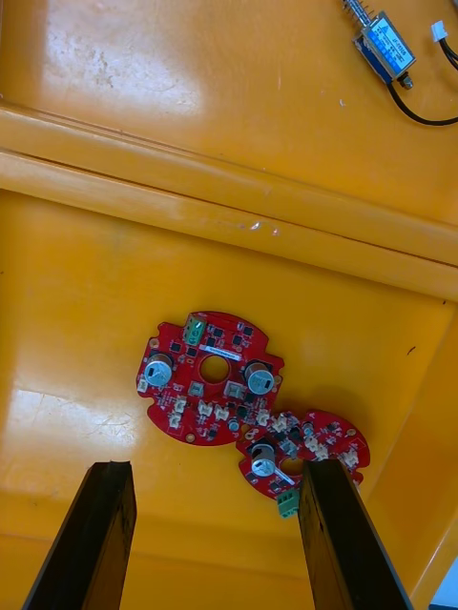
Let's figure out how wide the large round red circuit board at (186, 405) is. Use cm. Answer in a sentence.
The large round red circuit board at (186, 405) is approximately 9.2 cm in width.

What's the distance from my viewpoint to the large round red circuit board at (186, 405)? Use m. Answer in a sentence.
The range from the camera to the large round red circuit board at (186, 405) is 0.245 m.

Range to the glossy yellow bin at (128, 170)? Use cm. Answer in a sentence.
The glossy yellow bin at (128, 170) sits 15.4 cm from the camera.

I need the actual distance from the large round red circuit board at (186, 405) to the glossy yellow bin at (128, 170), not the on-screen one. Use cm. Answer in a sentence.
Measured point to point, the large round red circuit board at (186, 405) and the glossy yellow bin at (128, 170) are 15.4 cm apart.

